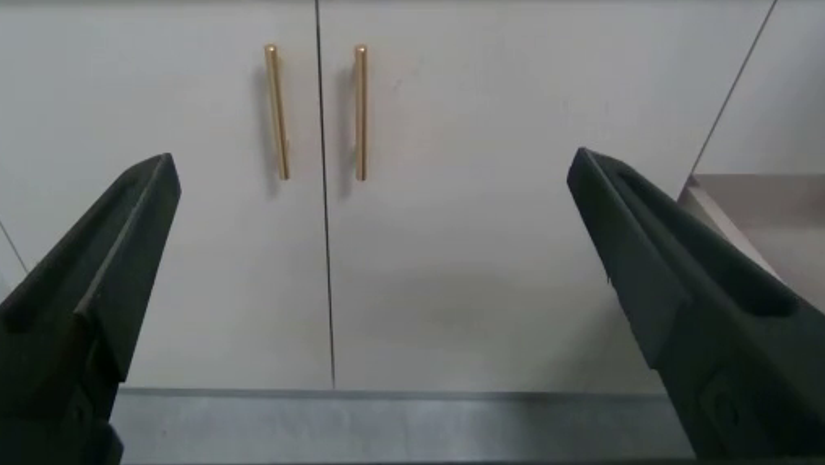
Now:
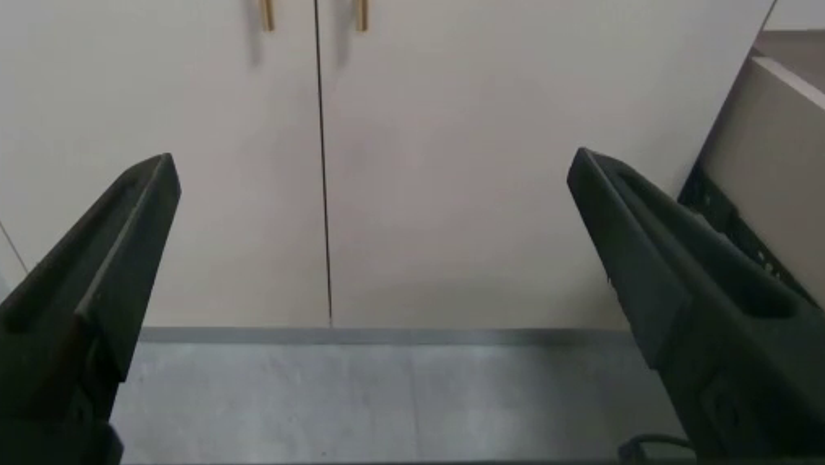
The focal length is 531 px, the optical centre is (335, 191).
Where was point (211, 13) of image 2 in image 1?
[236, 159]
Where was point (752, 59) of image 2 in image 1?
[688, 187]
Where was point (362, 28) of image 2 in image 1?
[362, 177]
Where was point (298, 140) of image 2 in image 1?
[306, 249]
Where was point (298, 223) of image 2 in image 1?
[305, 310]
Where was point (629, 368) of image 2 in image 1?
[600, 421]
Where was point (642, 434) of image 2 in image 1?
out of view
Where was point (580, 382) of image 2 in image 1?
[556, 435]
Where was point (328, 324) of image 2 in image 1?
[331, 386]
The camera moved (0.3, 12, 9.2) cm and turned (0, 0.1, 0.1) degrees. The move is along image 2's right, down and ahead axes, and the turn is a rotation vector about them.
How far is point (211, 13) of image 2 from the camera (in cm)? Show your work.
Match in image 1: (236, 159)
Lens distortion: small
With the camera's turn undone = (236, 159) rotated by (0, -0.1, -0.1) degrees = (235, 159)
Shift in y = 159 - 13 = 146 px
Pixels from centre = 159 - 191 = -32 px
Depth = (focal length * move down - pixels from centre * move ahead) / shift = (531 * 12 - (-32) * 9.2) / 146 = (6372 - (-294.4)) / 146 = 6666.4 / 146 = 45.7 cm
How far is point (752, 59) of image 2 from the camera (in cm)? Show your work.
Match in image 1: (688, 187)
Lens distortion: too large to triangulate
Estimated depth ~ 48.7 cm
